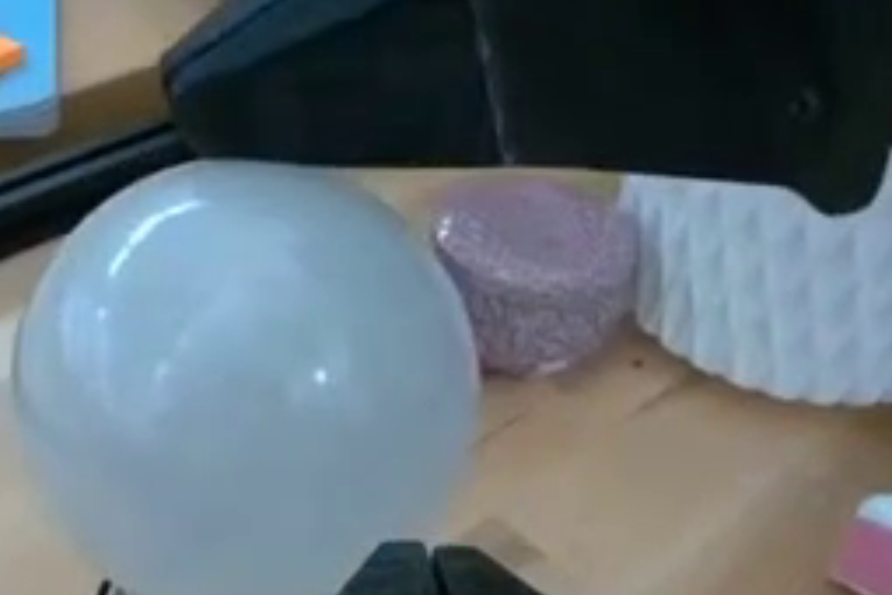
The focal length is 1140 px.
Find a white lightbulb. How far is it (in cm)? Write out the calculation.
Location: (246, 341)
Endpoints: (72, 535), (413, 240)
Size in pixels = sqrt((413 - 72)^2 + (535 - 240)^2) = 451 px
Actual size ≈ 5.3 cm
Depth = focal length * actual size / size in pixels = 1140 * 5.3 / 451 = 13.4 cm
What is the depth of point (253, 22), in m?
0.129
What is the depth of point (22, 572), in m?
0.287
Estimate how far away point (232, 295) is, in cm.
12.4
